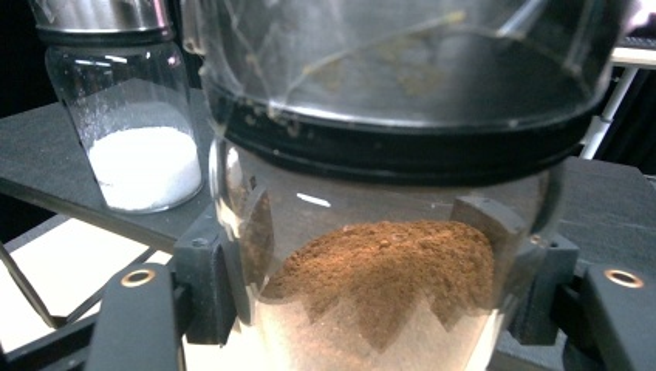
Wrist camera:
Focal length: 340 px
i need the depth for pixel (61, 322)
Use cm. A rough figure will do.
35cm

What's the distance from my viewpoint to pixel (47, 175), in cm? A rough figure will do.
23cm

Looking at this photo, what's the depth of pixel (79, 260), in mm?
420mm

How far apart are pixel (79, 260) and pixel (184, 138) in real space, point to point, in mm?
328mm

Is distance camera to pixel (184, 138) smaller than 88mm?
No

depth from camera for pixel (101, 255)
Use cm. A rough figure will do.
43cm

